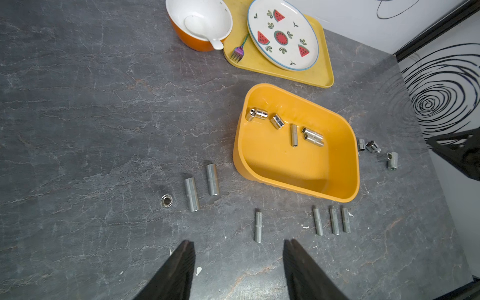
[request] I want to add a text label beside the small socket at column 275, row 120 on its side away from the gripper. Should it go to the right or left of the small socket at column 275, row 120?
[reply] Right
[request] If a gradient fades the image to black at its top edge, which of the fork at column 237, row 54 or the small socket at column 275, row 120 would be dimmed more?
[reply] The fork
[request] If you swept your eyes down from the top edge of the picture, which of the fork at column 237, row 54 or the small socket at column 275, row 120 would you come to first?
[reply] The fork
